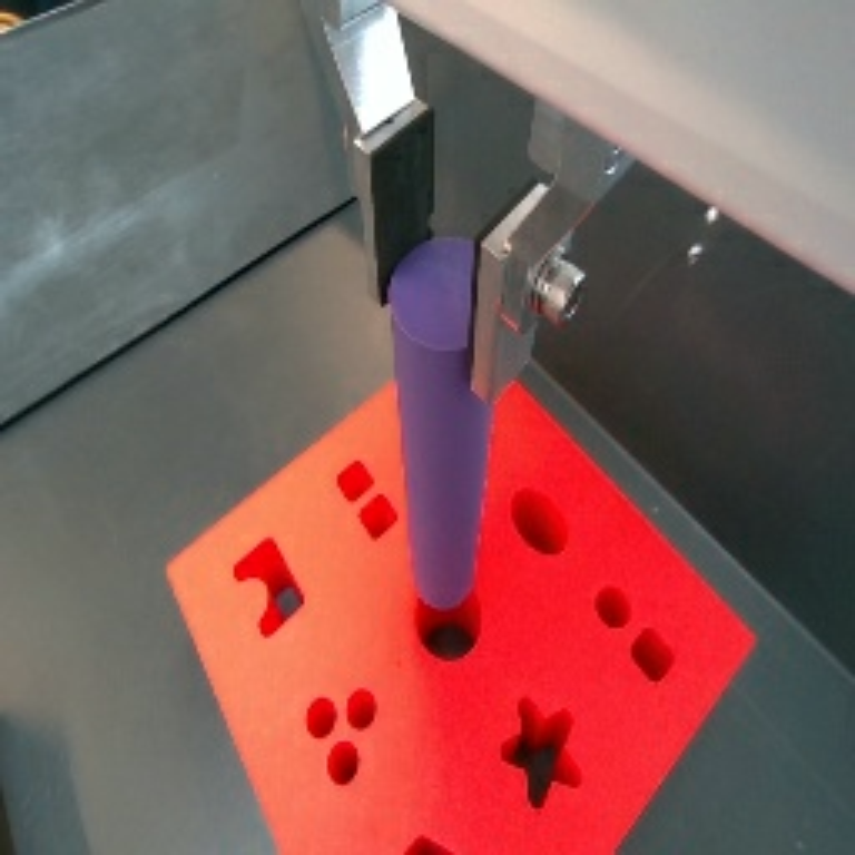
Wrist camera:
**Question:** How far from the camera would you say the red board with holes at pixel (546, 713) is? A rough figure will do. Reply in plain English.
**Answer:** The estimated depth of the red board with holes at pixel (546, 713) from the camera is 25 cm.

